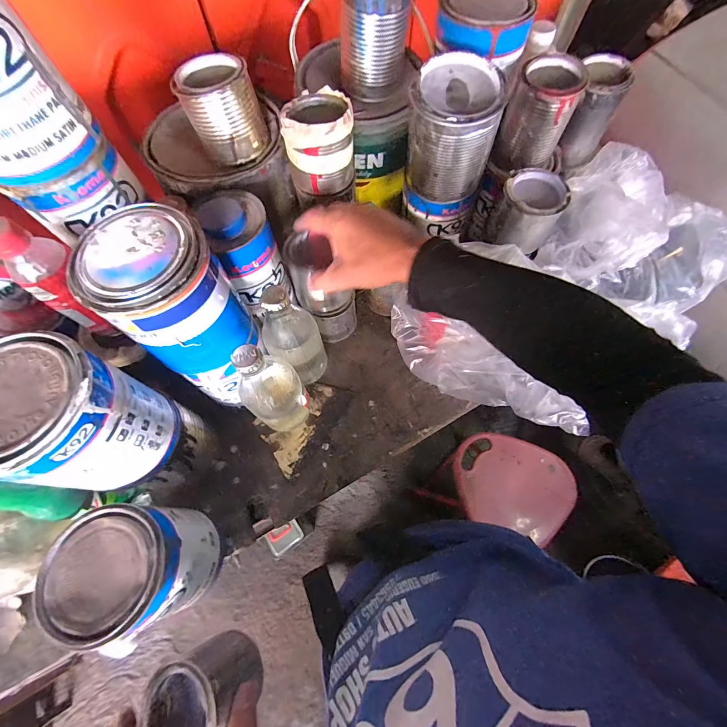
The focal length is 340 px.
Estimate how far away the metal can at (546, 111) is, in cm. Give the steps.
Edges: (563, 53), (516, 170)
Physical size ≈ 15.9 cm
Size in pixels = √((563 − 516)² + (170 − 53)²) = 126 px
Depth = focal length × physical size ÷ size in pixels = 340 × 15.9 ÷ 126 = 42.9 cm
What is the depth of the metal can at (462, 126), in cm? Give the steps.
Edges: (473, 54), (426, 199)
Physical size ≈ 18.0 cm
Size in pixels = √((473 − 426)² + (199 − 54)²) = 152 px
Depth = focal length × physical size ÷ size in pixels = 340 × 18.0 ÷ 152 = 40.3 cm
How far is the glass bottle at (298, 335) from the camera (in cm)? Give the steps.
Edges: (259, 299), (326, 368)
Physical size ≈ 11.2 cm
Size in pixels = √((326 − 259)² + (368 − 299)²) = 96 px
Depth = focal length × physical size ÷ size in pixels = 340 × 11.2 ÷ 96 = 39.7 cm
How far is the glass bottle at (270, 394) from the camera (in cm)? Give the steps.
Edges: (232, 353), (305, 421)
Physical size ≈ 11.4 cm
Size in pixels = √((305 − 232)² + (421 − 353)²) = 100 px
Depth = focal length × physical size ÷ size in pixels = 340 × 11.4 ÷ 100 = 38.8 cm
